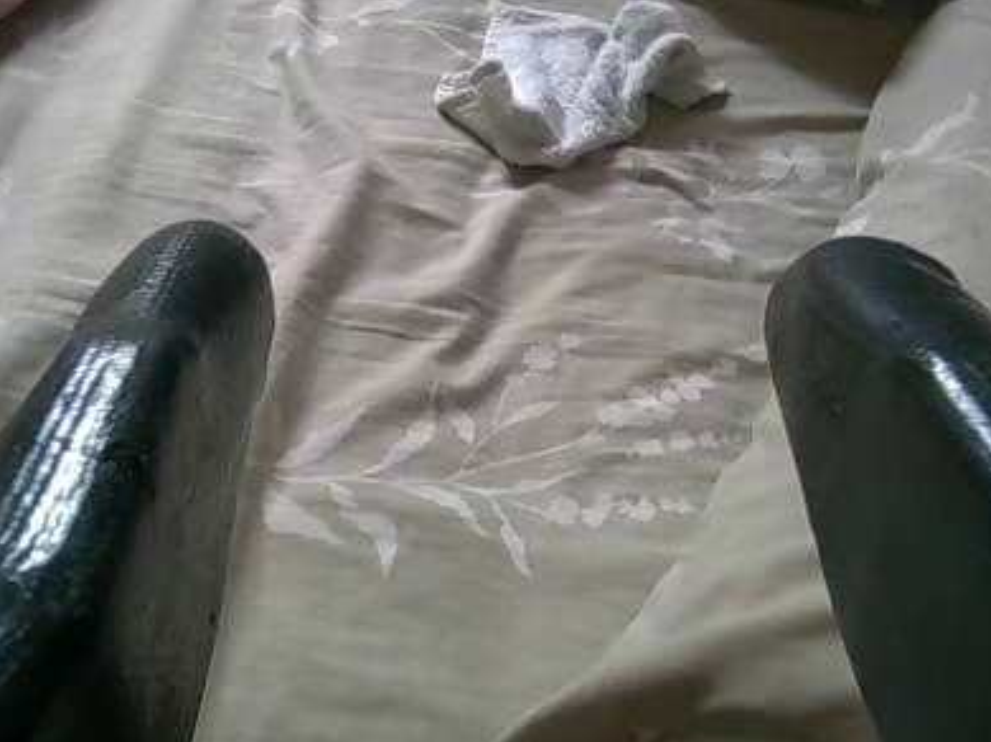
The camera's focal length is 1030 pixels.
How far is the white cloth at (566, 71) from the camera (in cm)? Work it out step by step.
True span ~ 17.1 cm
Edges: (452, 124), (681, 19)
Span in pixels = sqrt((681 - 452)**2 + (124 - 19)**2) = 252 px
Distance = focal length * true span / span in pixels = 1030 * 17.1 / 252 = 69.9 cm
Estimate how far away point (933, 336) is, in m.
0.08
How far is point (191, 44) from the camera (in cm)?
70.0
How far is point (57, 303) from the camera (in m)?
0.53
